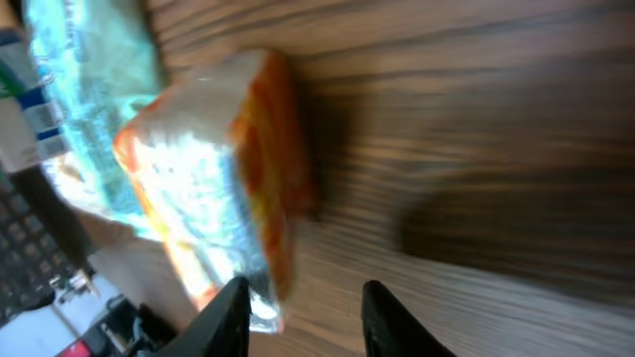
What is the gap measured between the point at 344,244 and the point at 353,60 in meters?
0.065

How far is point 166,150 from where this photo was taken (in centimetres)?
7.5

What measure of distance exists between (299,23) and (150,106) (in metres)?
0.045

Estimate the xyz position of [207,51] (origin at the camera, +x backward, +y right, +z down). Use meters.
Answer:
(-0.112, -0.037, -0.044)

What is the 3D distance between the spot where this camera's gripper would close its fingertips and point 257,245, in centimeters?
2.6

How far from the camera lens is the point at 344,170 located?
9.9 centimetres

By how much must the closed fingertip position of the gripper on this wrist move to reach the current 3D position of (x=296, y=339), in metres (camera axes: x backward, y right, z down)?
(-0.095, -0.011, 0.061)

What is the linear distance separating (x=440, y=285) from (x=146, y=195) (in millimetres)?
88

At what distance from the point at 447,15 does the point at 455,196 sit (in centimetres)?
4.1

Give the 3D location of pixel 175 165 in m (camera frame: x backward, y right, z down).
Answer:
(-0.075, -0.033, -0.003)

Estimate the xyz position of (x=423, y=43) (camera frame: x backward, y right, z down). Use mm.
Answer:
(-67, 23, -28)

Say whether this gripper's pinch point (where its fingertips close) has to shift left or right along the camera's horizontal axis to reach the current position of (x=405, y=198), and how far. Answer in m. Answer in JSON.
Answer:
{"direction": "right", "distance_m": 0.025}

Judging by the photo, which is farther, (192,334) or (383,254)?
(383,254)

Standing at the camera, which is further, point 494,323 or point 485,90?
point 494,323

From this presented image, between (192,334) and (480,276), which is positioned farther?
(480,276)

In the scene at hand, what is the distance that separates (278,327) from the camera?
9.9cm

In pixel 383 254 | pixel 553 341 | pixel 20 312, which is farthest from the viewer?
pixel 20 312

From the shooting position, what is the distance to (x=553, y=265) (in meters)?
0.072

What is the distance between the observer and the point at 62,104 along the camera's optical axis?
13.3 centimetres

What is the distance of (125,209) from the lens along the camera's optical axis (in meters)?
0.152

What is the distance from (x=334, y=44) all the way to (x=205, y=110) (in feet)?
0.117

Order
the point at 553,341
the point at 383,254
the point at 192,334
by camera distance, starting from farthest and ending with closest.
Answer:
the point at 383,254
the point at 553,341
the point at 192,334

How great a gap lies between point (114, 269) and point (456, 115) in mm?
650

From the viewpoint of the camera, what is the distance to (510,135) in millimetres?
65

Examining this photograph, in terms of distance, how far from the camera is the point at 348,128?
0.090 meters

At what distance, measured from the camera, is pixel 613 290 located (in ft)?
0.219

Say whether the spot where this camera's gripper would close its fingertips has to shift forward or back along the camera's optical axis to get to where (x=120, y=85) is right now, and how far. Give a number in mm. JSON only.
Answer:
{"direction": "forward", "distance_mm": 31}
